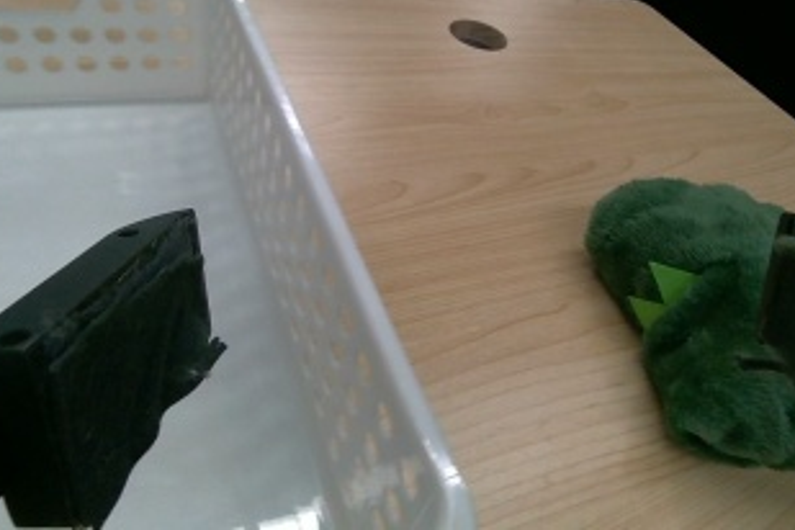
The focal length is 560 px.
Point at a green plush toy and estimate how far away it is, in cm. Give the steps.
Pixel: (680, 235)
Endpoints: (665, 178), (768, 466)
Size in pixels = √((768 − 665)² + (466 − 178)²) = 306 px
Actual size ≈ 12.9 cm
Distance from the camera = focal length × actual size / size in pixels = 560 × 12.9 / 306 = 23.6 cm
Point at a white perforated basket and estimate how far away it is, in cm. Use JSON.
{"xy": [81, 119], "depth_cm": 28.1}
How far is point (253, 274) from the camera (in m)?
0.239
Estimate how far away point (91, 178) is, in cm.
25.6
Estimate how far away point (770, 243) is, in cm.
23.5
